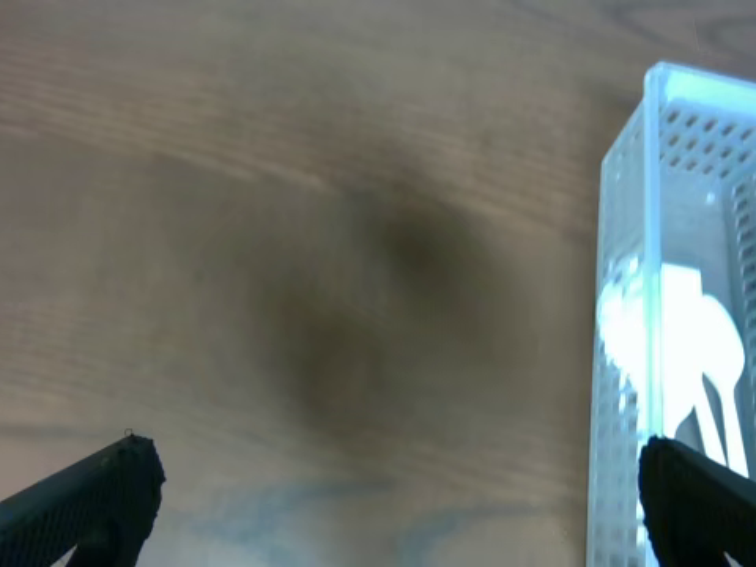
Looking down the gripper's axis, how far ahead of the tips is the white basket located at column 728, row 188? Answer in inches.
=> 12.4
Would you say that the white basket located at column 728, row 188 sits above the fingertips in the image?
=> yes
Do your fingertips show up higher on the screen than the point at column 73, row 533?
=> yes
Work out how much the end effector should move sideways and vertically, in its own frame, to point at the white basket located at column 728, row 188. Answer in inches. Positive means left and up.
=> [-10.2, -1.4]
